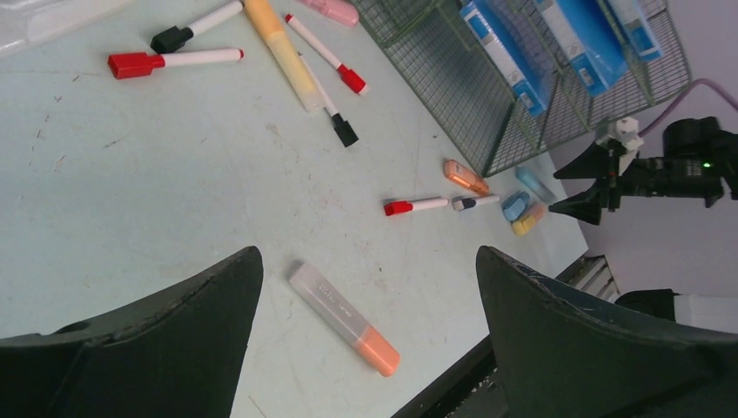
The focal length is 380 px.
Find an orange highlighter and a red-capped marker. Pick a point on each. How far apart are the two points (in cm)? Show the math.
Orange highlighter: at (308, 282), depth ≈ 29.2 cm
Red-capped marker: at (134, 64), depth ≈ 25.7 cm
Difference in the image plane ≈ 19.5 cm
Depth difference = 29.2 − 25.7 = 3.5 cm
Straight-line distance = √(difference in the image plane² + depth difference²) = √(19.5² + 3.5²) = 19.8 cm
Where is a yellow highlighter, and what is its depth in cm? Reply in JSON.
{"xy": [262, 16], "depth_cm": 34.1}
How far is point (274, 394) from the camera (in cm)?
26.1
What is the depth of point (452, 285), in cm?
42.3
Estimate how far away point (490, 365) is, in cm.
42.4
